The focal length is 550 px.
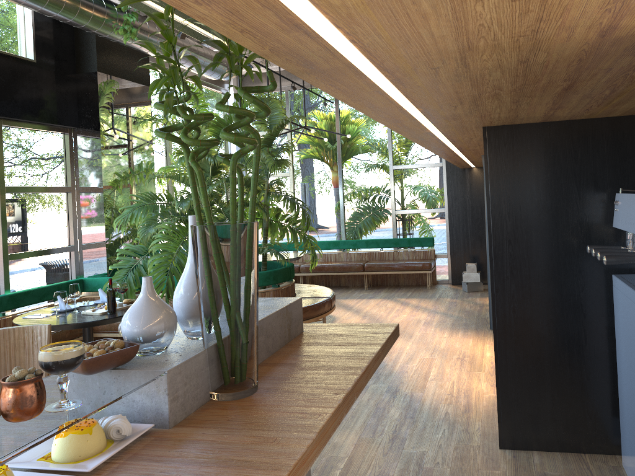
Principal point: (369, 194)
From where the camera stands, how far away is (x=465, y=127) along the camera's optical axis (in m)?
3.47

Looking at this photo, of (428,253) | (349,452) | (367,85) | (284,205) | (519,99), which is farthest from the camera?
(428,253)

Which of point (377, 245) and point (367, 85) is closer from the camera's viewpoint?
point (367, 85)

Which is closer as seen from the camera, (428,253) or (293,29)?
(293,29)

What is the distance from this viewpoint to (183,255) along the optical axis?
6151 mm

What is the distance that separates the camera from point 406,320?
712cm

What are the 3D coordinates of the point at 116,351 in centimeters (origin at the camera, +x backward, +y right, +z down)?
(-144, -66, 41)

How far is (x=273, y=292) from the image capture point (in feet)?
20.5

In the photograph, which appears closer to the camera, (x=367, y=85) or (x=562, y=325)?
(x=367, y=85)

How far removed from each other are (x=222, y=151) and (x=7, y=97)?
477cm

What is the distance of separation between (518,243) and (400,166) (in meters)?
6.60

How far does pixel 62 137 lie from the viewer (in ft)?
21.4

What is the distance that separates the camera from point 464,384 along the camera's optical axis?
4638 millimetres

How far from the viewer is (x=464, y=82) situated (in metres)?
2.01

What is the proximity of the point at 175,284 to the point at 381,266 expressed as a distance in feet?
13.2

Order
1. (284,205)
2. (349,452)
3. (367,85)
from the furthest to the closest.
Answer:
(284,205) → (349,452) → (367,85)

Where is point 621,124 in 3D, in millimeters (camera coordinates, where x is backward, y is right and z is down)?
(-3275, 1493, -415)

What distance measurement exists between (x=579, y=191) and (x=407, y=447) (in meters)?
1.95

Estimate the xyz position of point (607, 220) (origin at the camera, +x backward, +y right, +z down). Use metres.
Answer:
(-3.30, 1.42, 0.16)

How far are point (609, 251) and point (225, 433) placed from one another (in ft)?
6.92

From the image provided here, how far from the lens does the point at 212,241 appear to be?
159 centimetres

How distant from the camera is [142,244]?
260 inches

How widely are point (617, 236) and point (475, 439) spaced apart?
159cm
